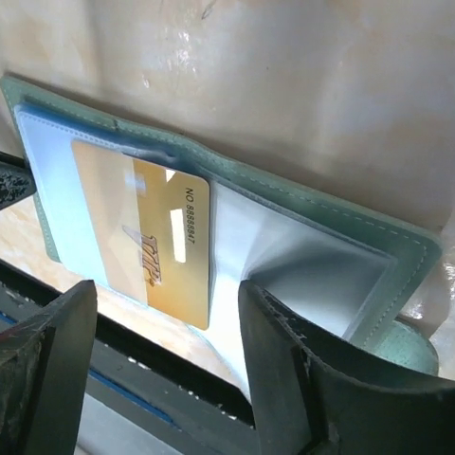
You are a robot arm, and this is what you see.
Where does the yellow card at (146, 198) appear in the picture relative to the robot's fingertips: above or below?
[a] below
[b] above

[b] above

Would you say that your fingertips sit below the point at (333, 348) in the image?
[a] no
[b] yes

[a] no

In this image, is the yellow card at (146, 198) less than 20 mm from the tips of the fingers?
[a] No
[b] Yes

[a] No

